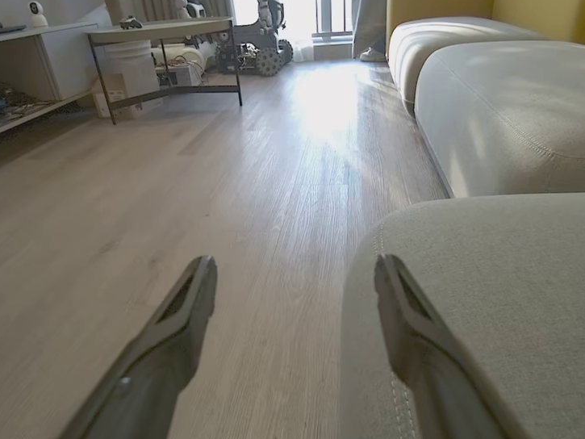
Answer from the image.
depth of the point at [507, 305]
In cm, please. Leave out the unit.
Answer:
29.3
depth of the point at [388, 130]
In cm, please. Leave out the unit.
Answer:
169.2
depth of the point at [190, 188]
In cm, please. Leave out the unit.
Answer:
135.9
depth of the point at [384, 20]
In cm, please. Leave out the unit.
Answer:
298.8
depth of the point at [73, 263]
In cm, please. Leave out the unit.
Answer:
102.4
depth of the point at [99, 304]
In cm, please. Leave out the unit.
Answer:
87.8
